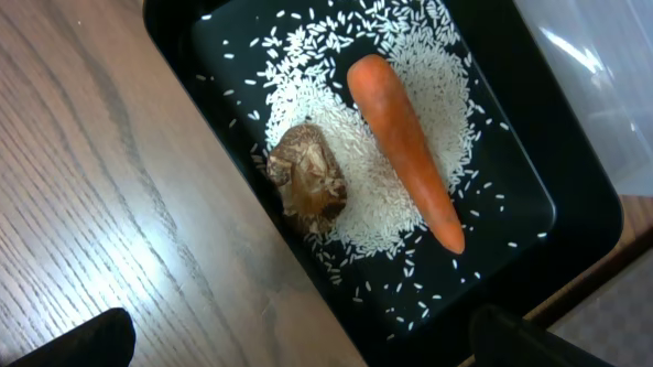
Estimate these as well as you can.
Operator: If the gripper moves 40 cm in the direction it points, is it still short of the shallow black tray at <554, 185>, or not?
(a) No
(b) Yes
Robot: a
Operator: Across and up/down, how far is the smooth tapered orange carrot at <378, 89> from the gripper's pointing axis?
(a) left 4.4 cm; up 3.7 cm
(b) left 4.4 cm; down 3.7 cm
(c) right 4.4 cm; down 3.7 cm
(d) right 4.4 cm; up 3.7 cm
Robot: d
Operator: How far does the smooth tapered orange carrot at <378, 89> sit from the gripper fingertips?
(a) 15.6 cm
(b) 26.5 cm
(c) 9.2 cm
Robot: a
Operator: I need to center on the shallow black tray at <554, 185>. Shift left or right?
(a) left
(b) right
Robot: b
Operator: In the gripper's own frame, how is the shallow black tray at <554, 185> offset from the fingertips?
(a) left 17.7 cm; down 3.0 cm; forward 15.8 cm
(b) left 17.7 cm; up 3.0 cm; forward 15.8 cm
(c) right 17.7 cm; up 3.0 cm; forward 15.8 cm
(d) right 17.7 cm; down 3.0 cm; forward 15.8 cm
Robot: d
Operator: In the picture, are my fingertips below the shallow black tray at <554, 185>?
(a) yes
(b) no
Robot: a
